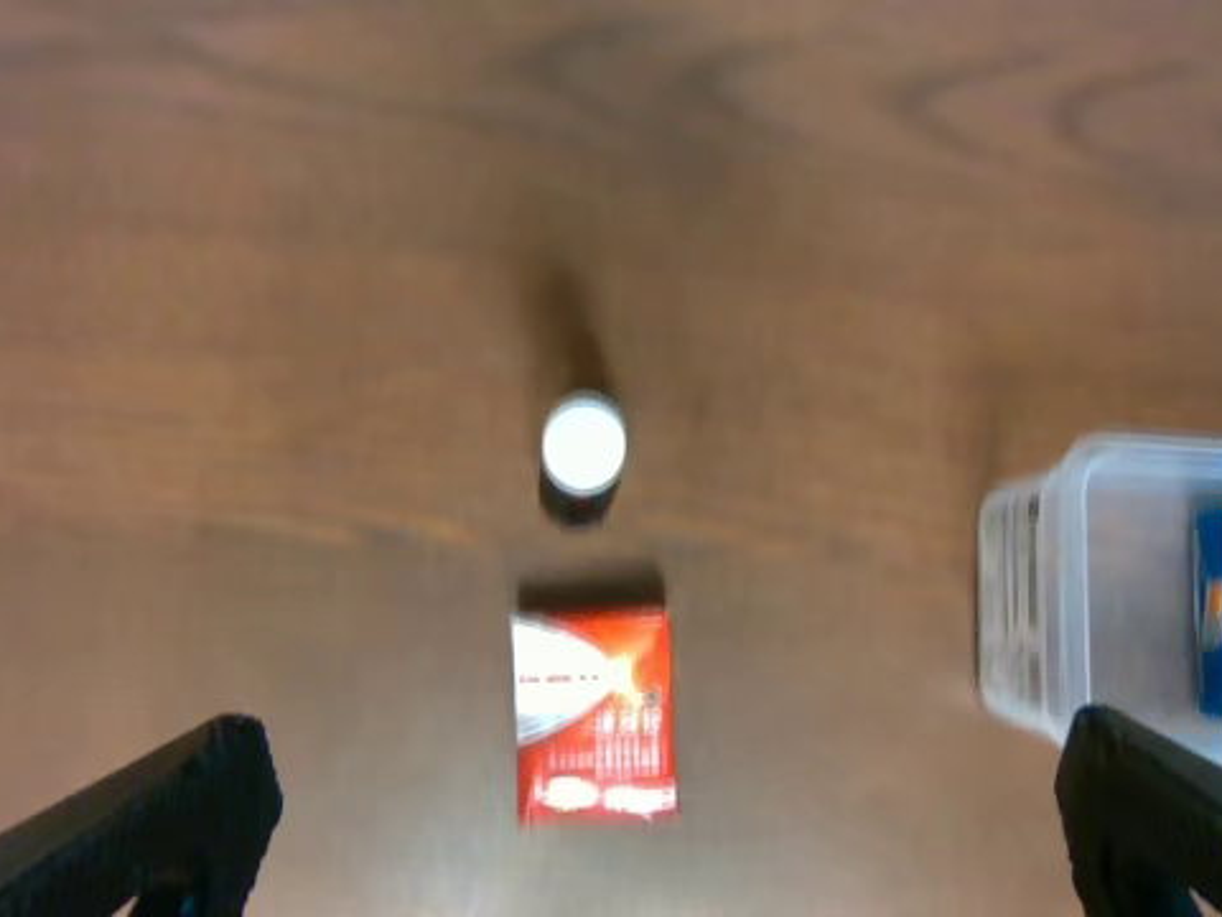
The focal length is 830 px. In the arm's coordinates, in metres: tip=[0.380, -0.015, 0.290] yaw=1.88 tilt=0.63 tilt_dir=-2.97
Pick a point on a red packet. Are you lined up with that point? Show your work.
Red packet: pixel (586, 653)
Going straight down, the gripper lands at: (580, 641)
Gap right in the picture ≈ 0.004 m
Gap up in the picture ≈ -0.004 m
Picture right, in the arm's axes = (cos(yaw), sin(yaw)) = (cos(1.88), sin(1.88)) = (-0.304, 0.953)
Picture up, in the arm's axes = (-sin(yaw), cos(yaw)) = (-0.953, -0.304)
Move = gap right * picture right + gap up * picture up = 0.004 * (-0.304, 0.953) + (-0.004) * (-0.953, -0.304) = (0.003, 0.005) m
Goal = tip + move = (0.380, -0.015) + (0.003, 0.005) = (0.383, -0.010) m
Distance to move = sqrt(0.003^2 + 0.005^2) = 0.006 m
Lined up (within 0.02 m)? 0.006 < 0.02, so yes
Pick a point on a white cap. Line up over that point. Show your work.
White cap: pixel (581, 441)
Going straight down, the gripper lands at: (580, 641)
Gap right in the picture ≈ -0.003 m
Gap up in the picture ≈ 0.072 m
Picture right, in the arm's axes = (cos(yaw), sin(yaw)) = (cos(1.88), sin(1.88)) = (-0.304, 0.953)
Picture up, in the arm's axes = (-sin(yaw), cos(yaw)) = (-0.953, -0.304)
Move = gap right * picture right + gap up * picture up = -0.003 * (-0.304, 0.953) + 0.072 * (-0.953, -0.304) = (-0.068, -0.025) m
Goal = tip + move = (0.380, -0.015) + (-0.068, -0.025) = (0.312, -0.040) m
Distance to move = sqrt((-0.068)^2 + (-0.025)^2) = 0.072 m
Already lined up (within 0.02 m)? 0.072 >= 0.02, so no
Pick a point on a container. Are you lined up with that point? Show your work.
Container: pixel (1136, 485)
Going straight down, the gripper lands at: (580, 641)
Gap right in the picture ≈ 0.286 m
Gap up in the picture ≈ 0.079 m
Picture right, in the arm's axes = (cos(yaw), sin(yaw)) = (cos(1.88), sin(1.88)) = (-0.304, 0.953)
Picture up, in the arm's axes = (-sin(yaw), cos(yaw)) = (-0.953, -0.304)
Move = gap right * picture right + gap up * picture up = 0.286 * (-0.304, 0.953) + 0.079 * (-0.953, -0.304) = (-0.162, 0.249) m
Goal = tip + move = (0.380, -0.015) + (-0.162, 0.249) = (0.218, 0.234) m
Distance to move = sqrt((-0.162)^2 + 0.249^2) = 0.297 m
Lined up (within 0.02 m)? 0.297 >= 0.02, so no
